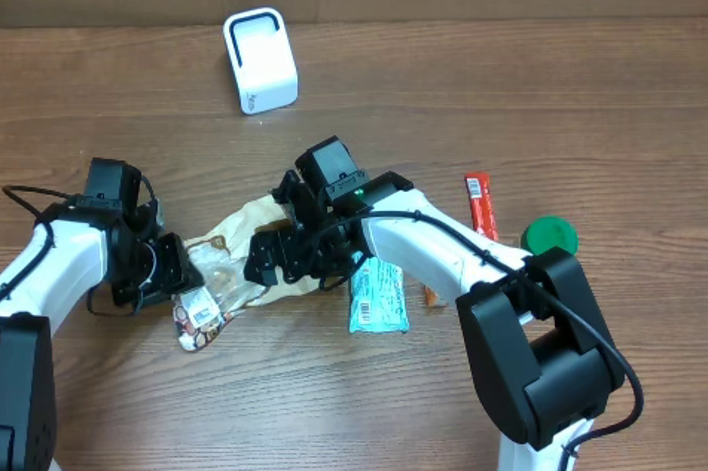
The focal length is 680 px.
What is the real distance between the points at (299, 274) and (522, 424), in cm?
36.8
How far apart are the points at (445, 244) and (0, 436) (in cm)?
37.1
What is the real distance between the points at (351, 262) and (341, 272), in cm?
1.9
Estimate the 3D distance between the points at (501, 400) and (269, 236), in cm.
39.4
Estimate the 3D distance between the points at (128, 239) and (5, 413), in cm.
28.3
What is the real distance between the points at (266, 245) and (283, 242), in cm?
2.3
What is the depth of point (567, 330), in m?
0.522
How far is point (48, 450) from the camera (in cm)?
50.0
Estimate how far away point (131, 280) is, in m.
0.777
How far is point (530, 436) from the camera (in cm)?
49.6
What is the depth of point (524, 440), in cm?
50.6
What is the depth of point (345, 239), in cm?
68.8
